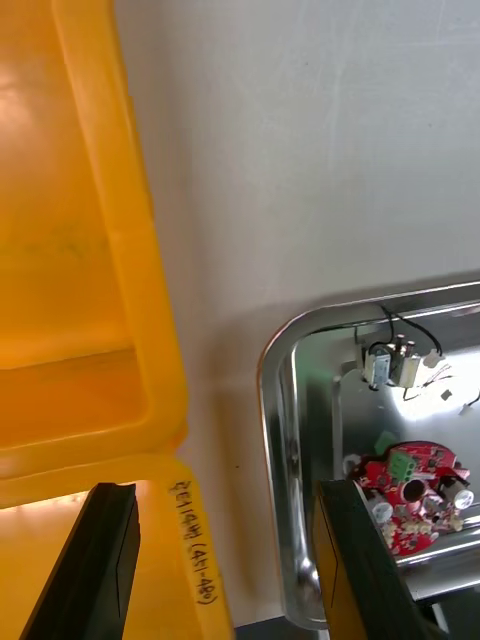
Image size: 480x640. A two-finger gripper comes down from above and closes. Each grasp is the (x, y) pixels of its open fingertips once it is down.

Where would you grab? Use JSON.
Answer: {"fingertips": [[348, 360], [431, 368]]}

